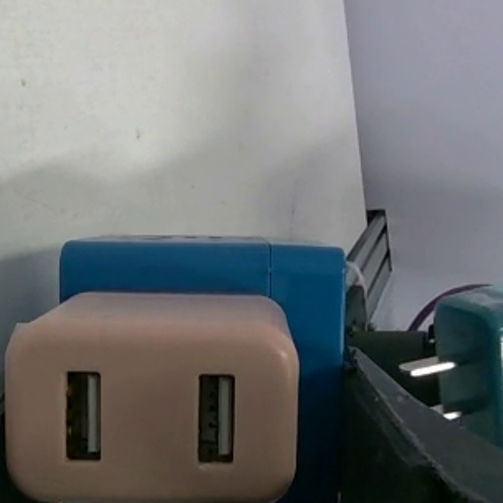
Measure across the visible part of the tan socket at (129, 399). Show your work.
True span ≈ 4.0 cm
Edge pixels: (7, 397), (297, 402)
Apparent span = √((297 - 7)² + (402 - 397)²) = 290 px
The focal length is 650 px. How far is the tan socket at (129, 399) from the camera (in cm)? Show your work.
Distance = focal length × true span / apparent span = 650 × 4.0 / 290 = 9.0 cm
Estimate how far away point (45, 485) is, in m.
0.091
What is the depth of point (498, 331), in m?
0.146
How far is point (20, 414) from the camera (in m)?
0.090
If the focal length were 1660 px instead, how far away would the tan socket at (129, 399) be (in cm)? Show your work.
Distance = focal length × true span / apparent span = 1660 × 4.0 / 290 = 22.9 cm
